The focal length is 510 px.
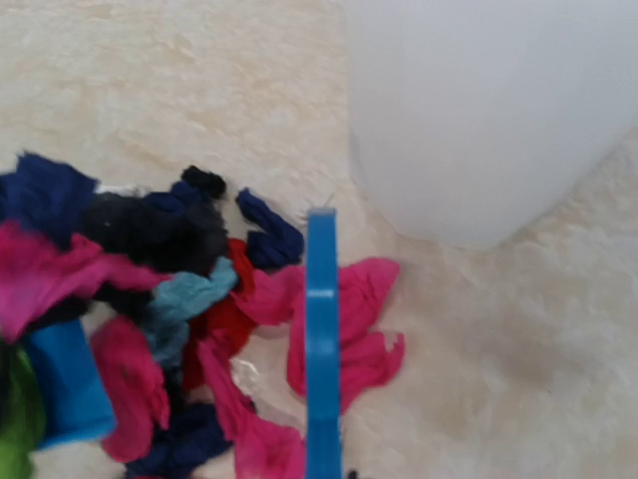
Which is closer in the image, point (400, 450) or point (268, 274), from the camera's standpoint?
point (400, 450)

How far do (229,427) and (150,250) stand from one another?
0.413 feet

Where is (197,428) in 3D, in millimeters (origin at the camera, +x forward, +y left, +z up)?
(272, 65, -106)

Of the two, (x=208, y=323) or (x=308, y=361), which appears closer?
(x=308, y=361)

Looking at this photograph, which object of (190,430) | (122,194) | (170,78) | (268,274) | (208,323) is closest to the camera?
(190,430)

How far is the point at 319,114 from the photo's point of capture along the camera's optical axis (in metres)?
0.407

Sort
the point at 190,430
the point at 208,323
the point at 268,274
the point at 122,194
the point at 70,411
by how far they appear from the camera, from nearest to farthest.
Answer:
1. the point at 70,411
2. the point at 190,430
3. the point at 208,323
4. the point at 268,274
5. the point at 122,194

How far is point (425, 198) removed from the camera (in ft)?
0.995

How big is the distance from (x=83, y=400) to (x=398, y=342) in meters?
0.177

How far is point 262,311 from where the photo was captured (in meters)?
0.295

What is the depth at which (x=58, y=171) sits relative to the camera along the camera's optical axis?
21.2cm

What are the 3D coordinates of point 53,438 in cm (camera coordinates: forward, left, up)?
(17.1, 9.8, -7.5)

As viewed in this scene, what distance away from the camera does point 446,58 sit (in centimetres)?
20.5

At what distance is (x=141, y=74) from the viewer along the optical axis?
426 millimetres

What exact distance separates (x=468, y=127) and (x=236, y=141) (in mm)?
207

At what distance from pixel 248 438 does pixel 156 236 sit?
14.0 centimetres

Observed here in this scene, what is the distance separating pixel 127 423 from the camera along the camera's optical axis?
23.2 cm

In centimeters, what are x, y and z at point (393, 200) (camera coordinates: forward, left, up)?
(32.9, -5.2, 2.6)

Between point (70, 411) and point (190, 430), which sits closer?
point (70, 411)

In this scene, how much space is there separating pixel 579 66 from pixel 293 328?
0.193 m

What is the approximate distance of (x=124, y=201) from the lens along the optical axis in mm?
333

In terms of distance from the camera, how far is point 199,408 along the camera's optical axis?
285 mm
